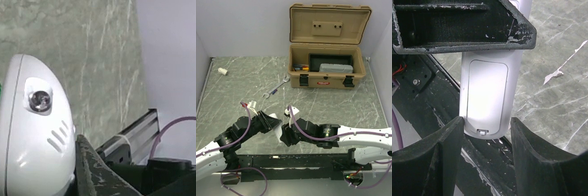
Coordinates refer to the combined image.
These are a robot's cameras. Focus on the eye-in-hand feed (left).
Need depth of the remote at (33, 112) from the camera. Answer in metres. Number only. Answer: 0.098
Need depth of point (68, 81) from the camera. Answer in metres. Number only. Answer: 0.491
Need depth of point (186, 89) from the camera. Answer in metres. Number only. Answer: 0.767
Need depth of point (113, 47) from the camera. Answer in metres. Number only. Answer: 0.629
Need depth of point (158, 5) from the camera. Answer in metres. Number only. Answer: 0.754
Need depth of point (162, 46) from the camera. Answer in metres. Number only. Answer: 0.767
